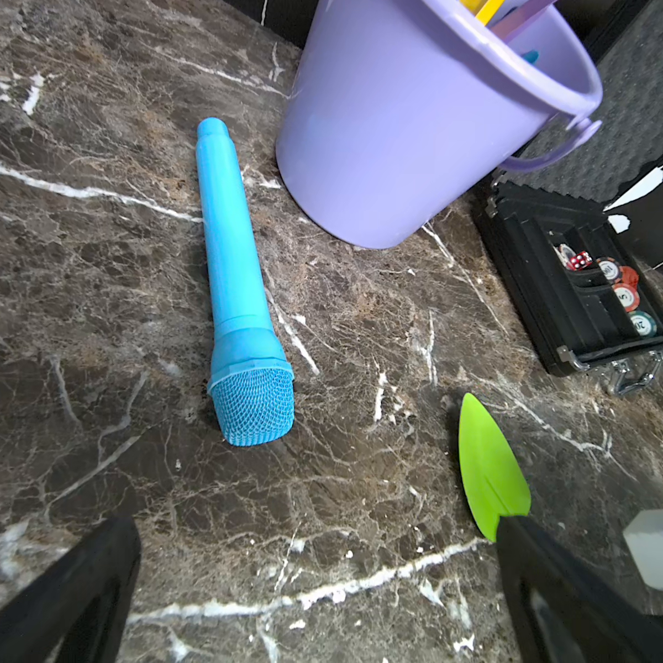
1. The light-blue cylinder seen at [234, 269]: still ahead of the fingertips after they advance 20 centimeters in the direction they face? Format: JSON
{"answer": false}
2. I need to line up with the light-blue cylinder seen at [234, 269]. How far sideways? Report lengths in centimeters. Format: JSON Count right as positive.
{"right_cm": -5.0}
